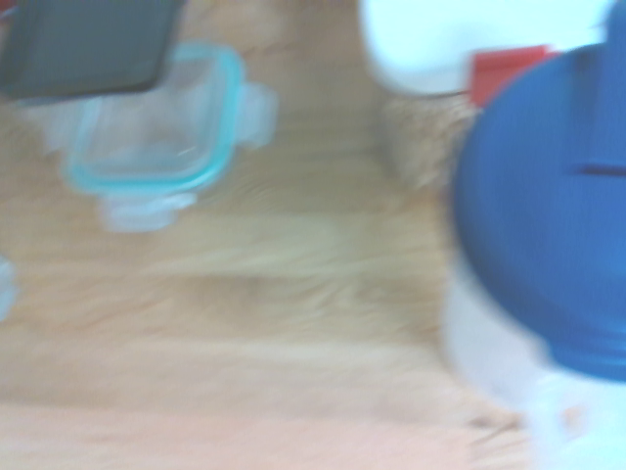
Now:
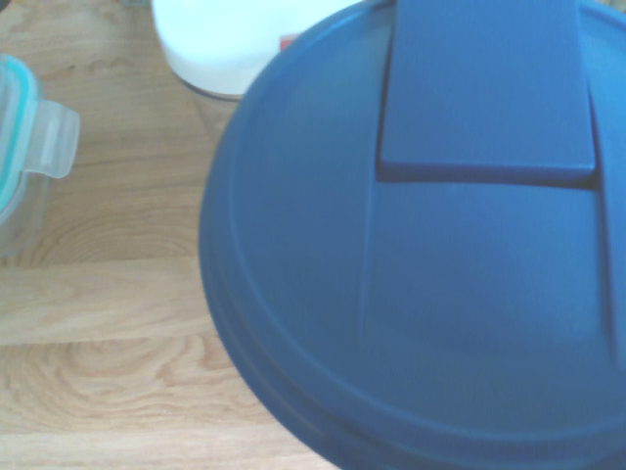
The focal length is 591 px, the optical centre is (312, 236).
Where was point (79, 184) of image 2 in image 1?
[258, 150]
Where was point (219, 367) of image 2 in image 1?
[367, 302]
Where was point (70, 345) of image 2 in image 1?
[253, 277]
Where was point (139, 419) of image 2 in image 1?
[305, 338]
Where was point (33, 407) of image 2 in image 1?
[225, 321]
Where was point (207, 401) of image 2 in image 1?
[359, 331]
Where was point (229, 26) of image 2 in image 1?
[423, 42]
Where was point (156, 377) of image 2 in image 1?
[318, 307]
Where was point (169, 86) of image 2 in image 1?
[332, 70]
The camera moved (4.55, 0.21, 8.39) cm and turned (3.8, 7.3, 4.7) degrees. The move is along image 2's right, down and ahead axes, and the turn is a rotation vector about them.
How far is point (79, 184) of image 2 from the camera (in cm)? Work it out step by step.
Match in image 1: (258, 150)
Lens distortion: small
Corrected for the turn = (258, 150) rotated by (-3.8, -7.3, -4.7) degrees = (176, 196)
Shift in x = 176 - 79 = 97 px
Pixels from centre = 176 - 312 = -136 px
Depth = (focal length * move right - pixels from centre * move ahead) / shift = (591 * 4.55 - (-136) * 8.39) / 97 = (2689.05 - (-1141.04)) / 97 = 3830.09 / 97 = 39.5 cm
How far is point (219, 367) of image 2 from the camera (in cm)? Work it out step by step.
Match in image 1: (367, 302)
Lens distortion: small
Corrected for the turn = (367, 302) rotated by (-3.8, -7.3, -4.7) degrees = (299, 340)
Shift in x = 299 - 219 = 80 px
Pixels from centre = 299 - 312 = -13 px
Depth = (focal length * move right - pixels from centre * move ahead) / shift = (591 * 4.55 - (-13) * 8.39) / 80 = (2689.05 - (-109.07)) / 80 = 2798.12 / 80 = 35.0 cm
